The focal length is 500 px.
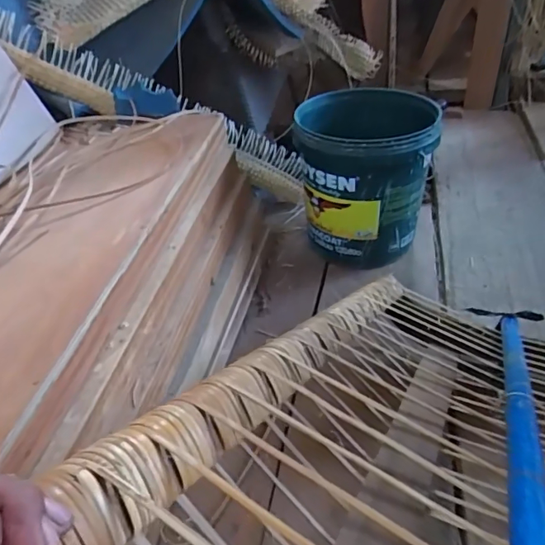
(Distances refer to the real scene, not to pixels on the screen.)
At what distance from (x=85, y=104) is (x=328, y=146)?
1.792 ft

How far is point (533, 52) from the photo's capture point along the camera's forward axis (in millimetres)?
2008

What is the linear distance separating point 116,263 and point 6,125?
488mm

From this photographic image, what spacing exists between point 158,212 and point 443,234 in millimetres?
801

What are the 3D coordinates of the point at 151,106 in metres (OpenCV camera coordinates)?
(-0.267, -0.366, 1.103)

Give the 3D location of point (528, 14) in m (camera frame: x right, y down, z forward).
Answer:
(0.980, -0.986, 1.909)

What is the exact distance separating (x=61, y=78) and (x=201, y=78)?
0.398 metres

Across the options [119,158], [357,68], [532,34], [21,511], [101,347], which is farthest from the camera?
[532,34]

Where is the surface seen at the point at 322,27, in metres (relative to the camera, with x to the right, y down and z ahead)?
(0.136, -0.668, 1.362)

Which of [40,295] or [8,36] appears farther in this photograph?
[8,36]

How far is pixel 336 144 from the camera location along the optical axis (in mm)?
1003

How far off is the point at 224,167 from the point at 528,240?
0.750 m

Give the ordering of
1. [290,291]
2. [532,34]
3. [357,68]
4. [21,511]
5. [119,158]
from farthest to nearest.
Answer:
[532,34] → [357,68] → [290,291] → [119,158] → [21,511]

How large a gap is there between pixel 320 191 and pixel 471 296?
15.79 inches

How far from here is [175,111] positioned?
1112 millimetres

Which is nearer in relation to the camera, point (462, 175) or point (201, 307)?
point (201, 307)

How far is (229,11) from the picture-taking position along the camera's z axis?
1.176 meters

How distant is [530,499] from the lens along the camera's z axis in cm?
30.4

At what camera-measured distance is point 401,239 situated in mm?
1162

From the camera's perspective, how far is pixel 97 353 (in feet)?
2.063

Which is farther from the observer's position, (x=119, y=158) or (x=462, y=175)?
(x=462, y=175)

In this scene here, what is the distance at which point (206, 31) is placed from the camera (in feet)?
3.990

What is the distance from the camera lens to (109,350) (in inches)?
25.65
